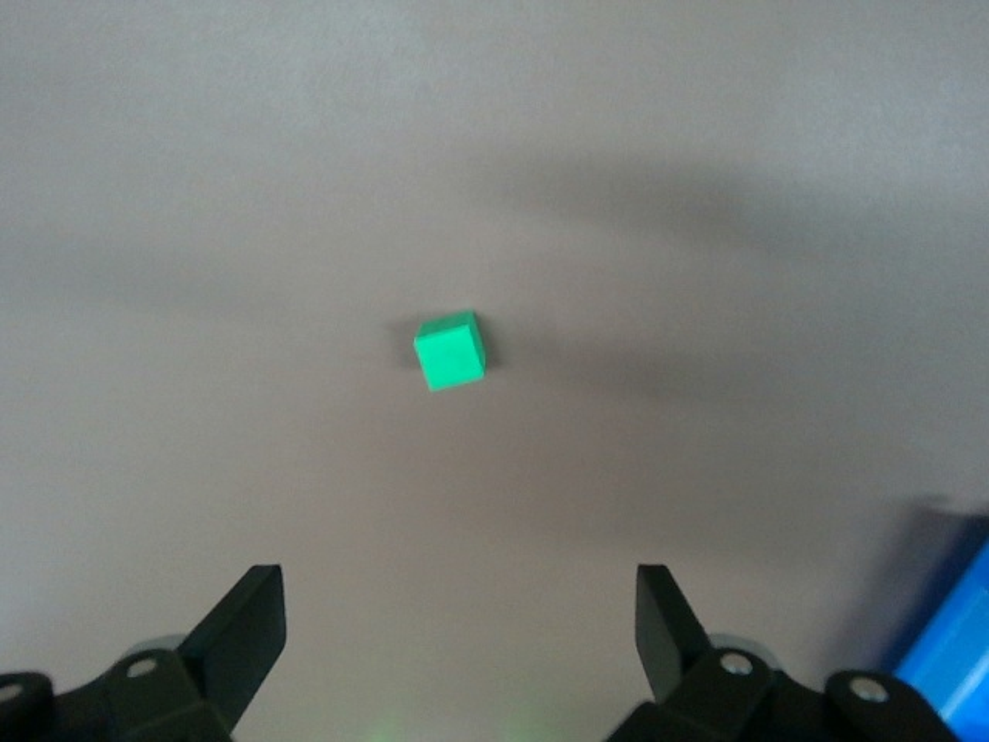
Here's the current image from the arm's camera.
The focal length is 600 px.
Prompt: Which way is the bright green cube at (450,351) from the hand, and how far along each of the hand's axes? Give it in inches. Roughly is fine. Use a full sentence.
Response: I can touch the bright green cube at (450,351) with my fingertips by moving 1 inch to the left, 2 inches up and 8 inches forward.

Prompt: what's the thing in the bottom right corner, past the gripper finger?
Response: It's a shiny bright blue object, only partly in frame, so I can't tell exactly what it is.

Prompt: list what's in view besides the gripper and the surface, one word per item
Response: cube, blue-object

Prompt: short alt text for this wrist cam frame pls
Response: Green cube on grey surface ahead of open black gripper

